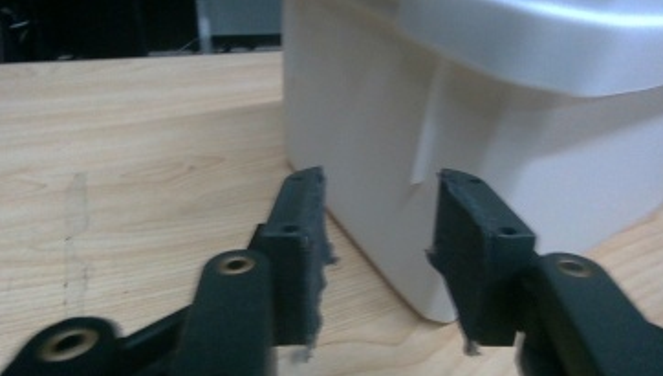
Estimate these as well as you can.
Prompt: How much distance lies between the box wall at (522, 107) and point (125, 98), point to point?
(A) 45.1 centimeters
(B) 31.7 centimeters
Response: (B) 31.7 centimeters

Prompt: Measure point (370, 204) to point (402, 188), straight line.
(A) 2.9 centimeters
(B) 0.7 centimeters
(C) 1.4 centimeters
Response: (A) 2.9 centimeters

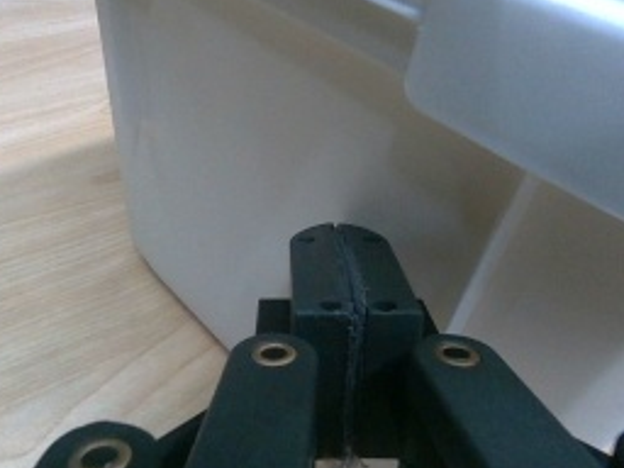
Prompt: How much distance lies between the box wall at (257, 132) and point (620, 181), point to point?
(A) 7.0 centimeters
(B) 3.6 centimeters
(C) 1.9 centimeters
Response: (A) 7.0 centimeters

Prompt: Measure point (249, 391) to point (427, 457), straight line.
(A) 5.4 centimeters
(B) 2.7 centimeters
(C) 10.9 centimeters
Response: (B) 2.7 centimeters

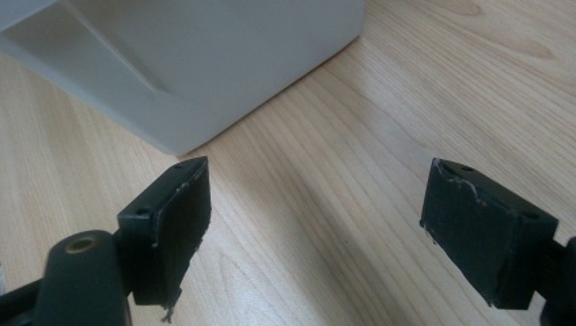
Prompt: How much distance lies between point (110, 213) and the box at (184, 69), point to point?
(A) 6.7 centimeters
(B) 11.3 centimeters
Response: (B) 11.3 centimeters

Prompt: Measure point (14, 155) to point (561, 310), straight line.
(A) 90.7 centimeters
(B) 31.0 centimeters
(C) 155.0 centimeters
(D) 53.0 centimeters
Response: (B) 31.0 centimeters

